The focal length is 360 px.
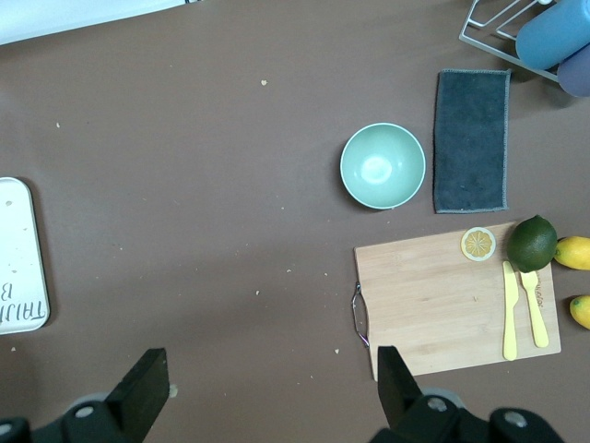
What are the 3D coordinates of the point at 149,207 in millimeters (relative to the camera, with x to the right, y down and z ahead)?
(-252, -27, 608)

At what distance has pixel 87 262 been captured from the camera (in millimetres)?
614

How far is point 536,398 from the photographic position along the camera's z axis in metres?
0.62

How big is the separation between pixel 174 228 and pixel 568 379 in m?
0.74

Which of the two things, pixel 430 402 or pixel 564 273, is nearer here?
pixel 430 402

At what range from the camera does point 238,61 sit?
1.947 ft

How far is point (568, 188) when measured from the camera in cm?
60.5

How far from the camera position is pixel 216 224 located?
1.999 feet

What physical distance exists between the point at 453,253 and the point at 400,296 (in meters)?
0.12

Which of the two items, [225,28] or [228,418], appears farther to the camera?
[228,418]

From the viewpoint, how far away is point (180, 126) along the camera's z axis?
0.60 meters

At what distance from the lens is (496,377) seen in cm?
62.1

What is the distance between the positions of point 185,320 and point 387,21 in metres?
0.61

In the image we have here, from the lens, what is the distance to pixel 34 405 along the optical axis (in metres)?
0.63

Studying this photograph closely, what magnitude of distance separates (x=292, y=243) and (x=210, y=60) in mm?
336

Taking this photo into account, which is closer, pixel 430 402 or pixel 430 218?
pixel 430 402

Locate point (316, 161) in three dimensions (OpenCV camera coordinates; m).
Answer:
(0.033, -0.104, 0.603)

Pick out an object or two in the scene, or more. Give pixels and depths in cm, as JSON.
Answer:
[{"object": "cutting board", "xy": [442, 300], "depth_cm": 60.5}]
